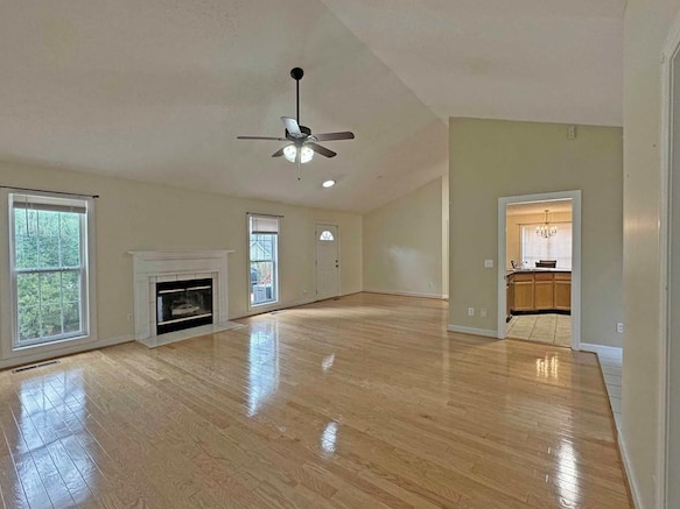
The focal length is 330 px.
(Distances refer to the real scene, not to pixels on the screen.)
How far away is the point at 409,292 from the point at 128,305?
21.3 feet

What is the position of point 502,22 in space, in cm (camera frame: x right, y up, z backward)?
(111, 158, -222)

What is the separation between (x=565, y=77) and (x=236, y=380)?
4145mm

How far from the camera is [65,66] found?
2895 millimetres

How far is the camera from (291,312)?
23.0 feet

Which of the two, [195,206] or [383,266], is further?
[383,266]

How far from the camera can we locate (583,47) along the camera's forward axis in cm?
229

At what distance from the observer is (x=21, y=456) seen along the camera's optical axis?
2.28 m

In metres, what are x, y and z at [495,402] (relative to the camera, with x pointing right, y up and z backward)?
(1.34, -1.28, -2.82)

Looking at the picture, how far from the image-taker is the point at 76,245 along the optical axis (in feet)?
15.0

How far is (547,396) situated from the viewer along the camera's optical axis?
9.53 ft

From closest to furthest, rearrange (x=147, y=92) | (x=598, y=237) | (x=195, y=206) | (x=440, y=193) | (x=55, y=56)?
(x=55, y=56), (x=147, y=92), (x=598, y=237), (x=195, y=206), (x=440, y=193)

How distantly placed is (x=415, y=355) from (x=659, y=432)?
2904 mm

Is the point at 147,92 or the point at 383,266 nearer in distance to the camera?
the point at 147,92

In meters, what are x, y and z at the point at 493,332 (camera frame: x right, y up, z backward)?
(2.28, -1.15, -4.83)

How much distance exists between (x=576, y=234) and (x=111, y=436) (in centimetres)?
525

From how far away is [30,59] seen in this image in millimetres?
2772

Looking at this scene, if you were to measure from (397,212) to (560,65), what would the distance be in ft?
22.1

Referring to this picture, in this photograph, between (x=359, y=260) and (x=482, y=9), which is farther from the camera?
(x=359, y=260)

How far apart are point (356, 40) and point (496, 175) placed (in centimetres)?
275

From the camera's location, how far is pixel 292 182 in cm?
640

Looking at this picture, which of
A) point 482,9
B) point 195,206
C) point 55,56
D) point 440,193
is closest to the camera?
point 482,9

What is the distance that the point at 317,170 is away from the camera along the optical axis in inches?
241
